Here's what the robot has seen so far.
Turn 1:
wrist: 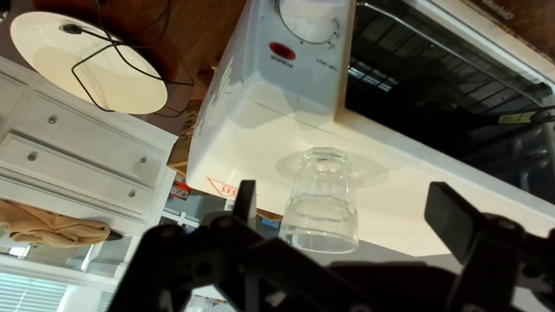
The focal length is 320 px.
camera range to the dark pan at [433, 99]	33 centimetres
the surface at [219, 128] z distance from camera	23 centimetres
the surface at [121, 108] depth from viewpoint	59 centimetres
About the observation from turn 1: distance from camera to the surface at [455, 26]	31 centimetres
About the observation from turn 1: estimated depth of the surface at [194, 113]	58 centimetres
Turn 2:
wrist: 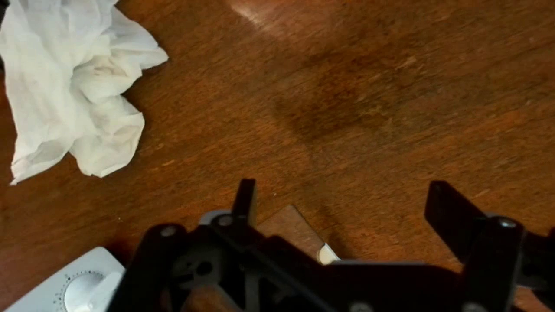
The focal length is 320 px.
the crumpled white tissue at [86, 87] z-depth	25 centimetres
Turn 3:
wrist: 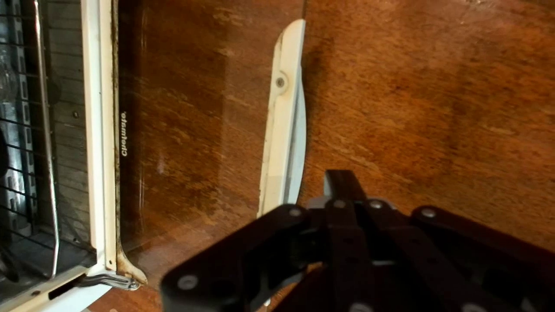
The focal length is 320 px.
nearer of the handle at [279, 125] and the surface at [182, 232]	the handle at [279, 125]
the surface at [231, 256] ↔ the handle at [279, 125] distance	11 centimetres
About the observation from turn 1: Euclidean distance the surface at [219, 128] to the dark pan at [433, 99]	23 centimetres
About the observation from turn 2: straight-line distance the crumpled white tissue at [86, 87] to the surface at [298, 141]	17 centimetres
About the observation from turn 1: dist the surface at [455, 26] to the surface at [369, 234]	25 centimetres
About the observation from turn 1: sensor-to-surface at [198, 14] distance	39 centimetres
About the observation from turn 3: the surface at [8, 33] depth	28 centimetres
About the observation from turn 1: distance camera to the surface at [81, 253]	172 centimetres
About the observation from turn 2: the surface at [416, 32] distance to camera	23 centimetres
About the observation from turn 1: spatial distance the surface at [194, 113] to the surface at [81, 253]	158 centimetres
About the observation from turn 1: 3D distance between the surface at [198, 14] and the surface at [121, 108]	29 centimetres
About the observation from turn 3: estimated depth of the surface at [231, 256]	10 centimetres
